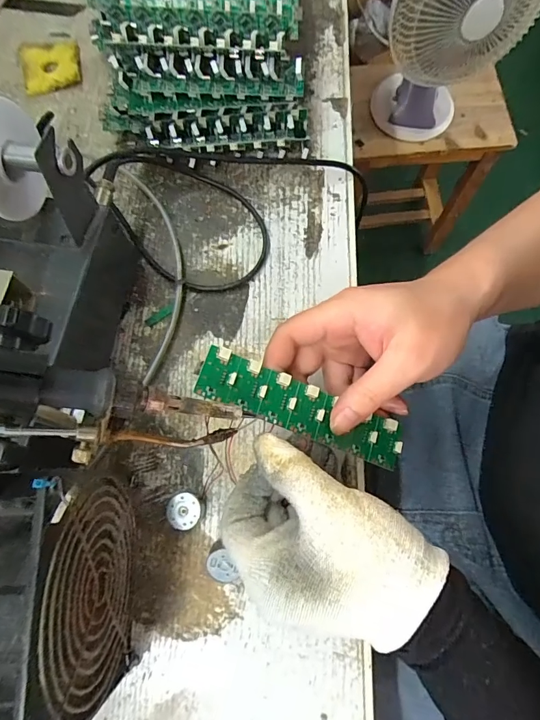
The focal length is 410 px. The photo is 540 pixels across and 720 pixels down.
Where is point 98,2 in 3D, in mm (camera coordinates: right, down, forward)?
(-141, -293, 336)

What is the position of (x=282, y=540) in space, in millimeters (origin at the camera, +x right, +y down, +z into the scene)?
(6, 92, 210)

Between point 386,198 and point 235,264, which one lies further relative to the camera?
point 386,198

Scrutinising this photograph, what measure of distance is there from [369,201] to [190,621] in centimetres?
102.9

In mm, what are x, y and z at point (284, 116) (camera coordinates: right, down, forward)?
(13, -209, 351)

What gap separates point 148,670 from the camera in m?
0.259

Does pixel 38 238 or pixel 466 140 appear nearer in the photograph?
pixel 38 238

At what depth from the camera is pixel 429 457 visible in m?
0.384

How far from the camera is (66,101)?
39.5 cm

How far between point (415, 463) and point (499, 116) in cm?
71.0

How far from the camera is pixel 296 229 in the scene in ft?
1.144

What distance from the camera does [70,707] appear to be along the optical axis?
183 millimetres

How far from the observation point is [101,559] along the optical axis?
224mm

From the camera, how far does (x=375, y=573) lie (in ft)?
0.624

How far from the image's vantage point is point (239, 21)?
0.311m

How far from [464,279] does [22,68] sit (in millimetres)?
458

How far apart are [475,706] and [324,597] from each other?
8.9 centimetres

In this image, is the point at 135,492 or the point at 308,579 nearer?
the point at 308,579

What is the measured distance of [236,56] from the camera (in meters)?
0.316

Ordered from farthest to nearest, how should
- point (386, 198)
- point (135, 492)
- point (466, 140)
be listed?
1. point (386, 198)
2. point (466, 140)
3. point (135, 492)

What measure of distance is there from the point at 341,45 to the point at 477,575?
1.625 ft

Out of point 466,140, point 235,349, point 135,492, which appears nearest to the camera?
point 135,492

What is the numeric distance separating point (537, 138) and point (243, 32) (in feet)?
3.977
